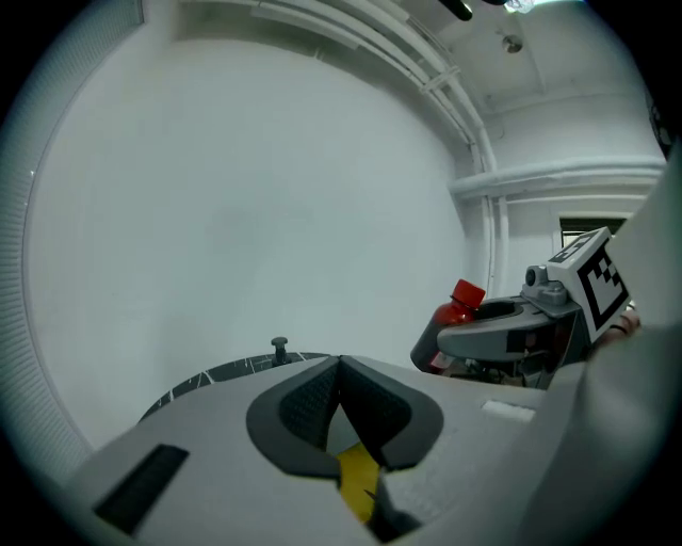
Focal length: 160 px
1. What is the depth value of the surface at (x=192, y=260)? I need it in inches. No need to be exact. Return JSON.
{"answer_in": 19}
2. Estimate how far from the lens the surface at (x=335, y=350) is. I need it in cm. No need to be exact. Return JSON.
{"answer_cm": 86}
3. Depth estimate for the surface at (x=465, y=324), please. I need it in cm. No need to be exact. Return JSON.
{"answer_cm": 12}
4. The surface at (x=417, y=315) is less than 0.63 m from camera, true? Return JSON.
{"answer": false}
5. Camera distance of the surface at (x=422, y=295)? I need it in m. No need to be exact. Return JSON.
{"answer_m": 1.27}
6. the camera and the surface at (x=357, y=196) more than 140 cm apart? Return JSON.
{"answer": false}
